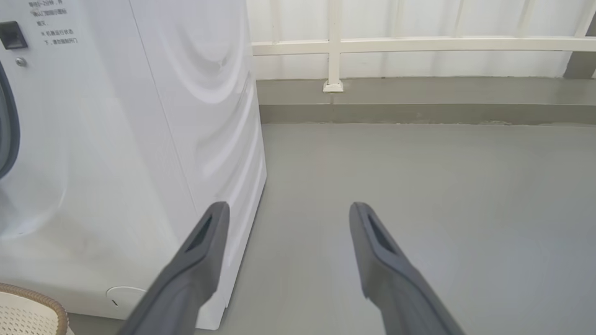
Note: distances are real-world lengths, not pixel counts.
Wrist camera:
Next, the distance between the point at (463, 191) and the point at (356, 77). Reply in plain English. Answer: About 576 millimeters, straight-line.
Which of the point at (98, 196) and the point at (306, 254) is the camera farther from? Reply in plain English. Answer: The point at (306, 254), by depth.
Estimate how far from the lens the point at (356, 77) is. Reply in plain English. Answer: Looks like 1104 millimeters.
